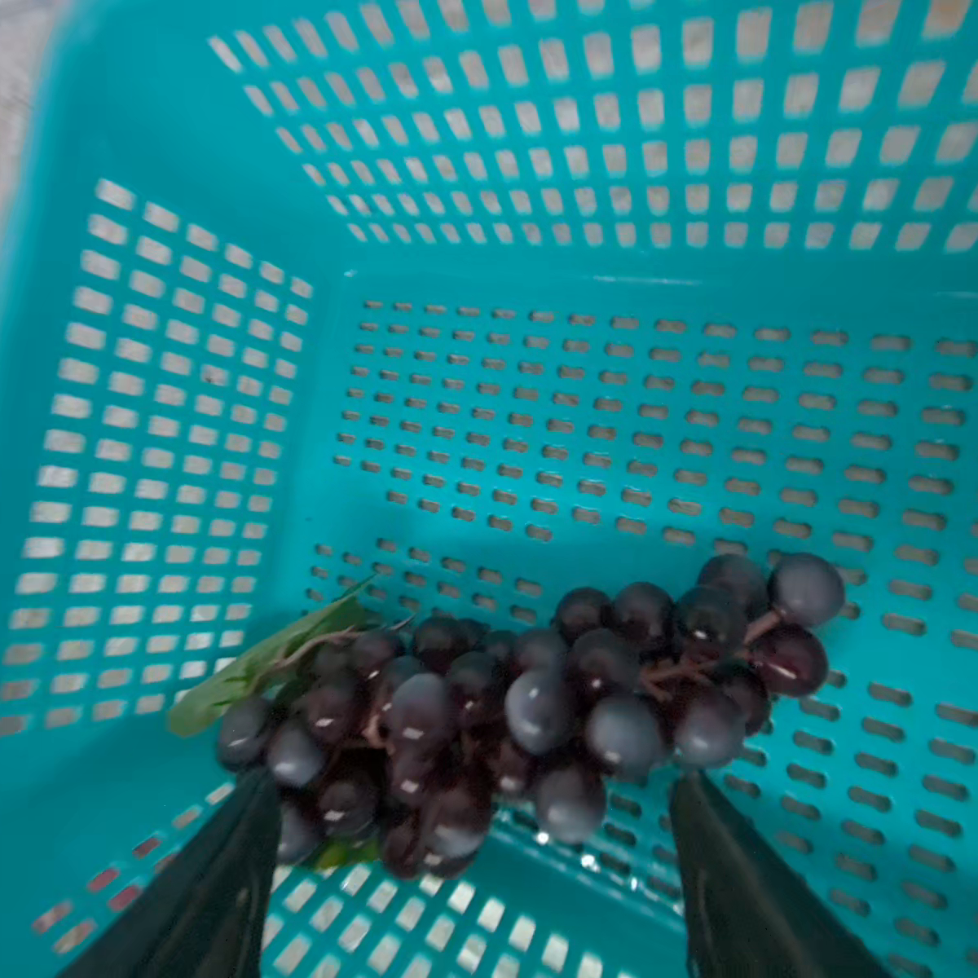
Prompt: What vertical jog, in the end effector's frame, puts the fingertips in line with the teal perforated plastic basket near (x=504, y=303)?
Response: 5.4 centimeters up

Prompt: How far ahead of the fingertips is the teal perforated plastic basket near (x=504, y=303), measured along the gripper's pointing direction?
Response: Around 14.8 centimeters

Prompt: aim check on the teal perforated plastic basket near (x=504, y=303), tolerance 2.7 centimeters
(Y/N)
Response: N

